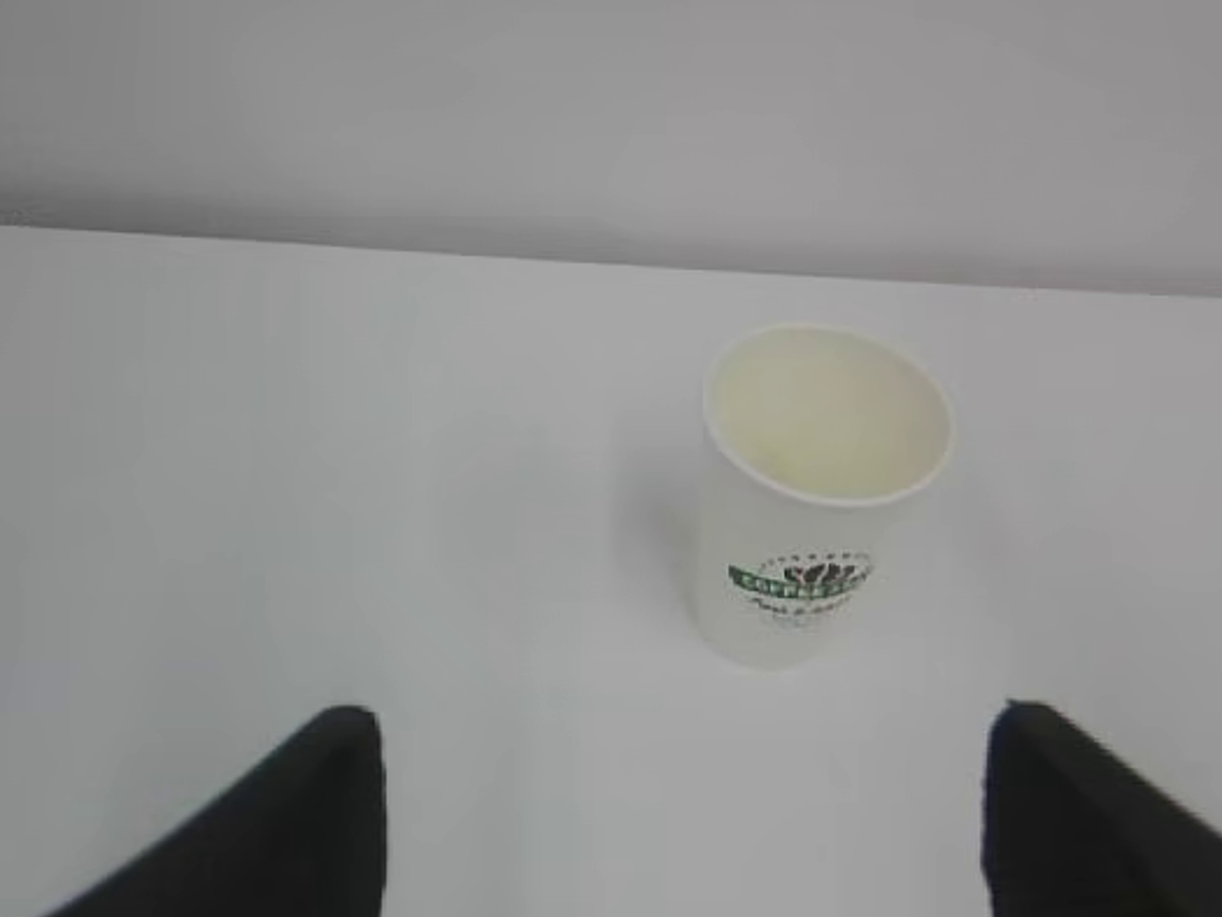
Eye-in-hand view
[request] Longest visible extent of the paper cup? Roughly is fine. Reply in plain English.
[reply] End to end, the paper cup spans about 12 centimeters.
[request] the paper cup how wide
Roughly is fine. Reply in plain English.
[reply] The breadth of the paper cup is about 7 centimeters.
